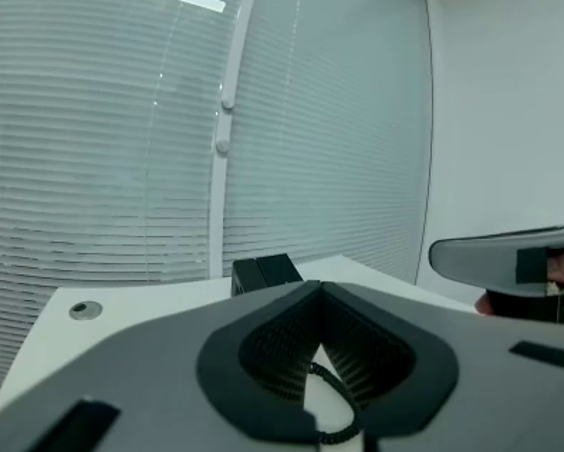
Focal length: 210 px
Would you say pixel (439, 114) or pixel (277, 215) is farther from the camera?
pixel (439, 114)

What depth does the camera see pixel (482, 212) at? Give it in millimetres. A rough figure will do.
785 mm

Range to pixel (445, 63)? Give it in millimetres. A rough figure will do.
808 mm

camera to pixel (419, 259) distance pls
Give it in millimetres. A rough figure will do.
1073 mm

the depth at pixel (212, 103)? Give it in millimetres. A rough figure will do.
453 mm

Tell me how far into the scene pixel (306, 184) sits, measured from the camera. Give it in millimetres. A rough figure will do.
629 mm

